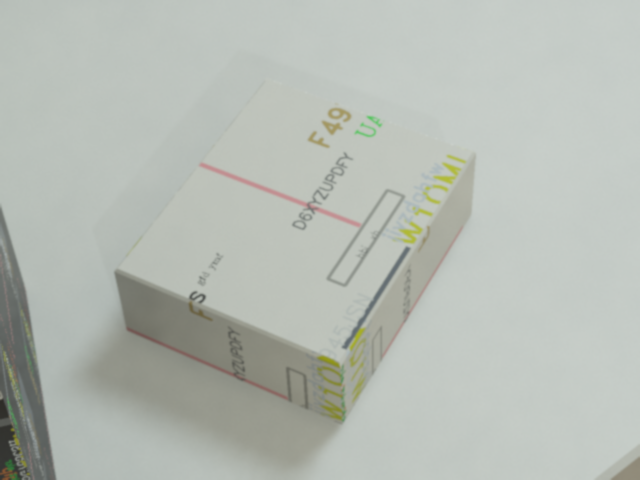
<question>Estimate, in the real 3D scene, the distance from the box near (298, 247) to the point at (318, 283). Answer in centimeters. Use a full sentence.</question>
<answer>Going straight from the box near (298, 247) to the point at (318, 283) covers 1.4 cm.</answer>
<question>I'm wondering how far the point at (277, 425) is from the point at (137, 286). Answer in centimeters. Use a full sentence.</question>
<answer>The point at (137, 286) and the point at (277, 425) sit about 5.3 cm from each other.</answer>
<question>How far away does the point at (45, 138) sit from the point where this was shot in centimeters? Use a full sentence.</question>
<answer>Measured from the camera, the point at (45, 138) is 46.2 cm away.</answer>
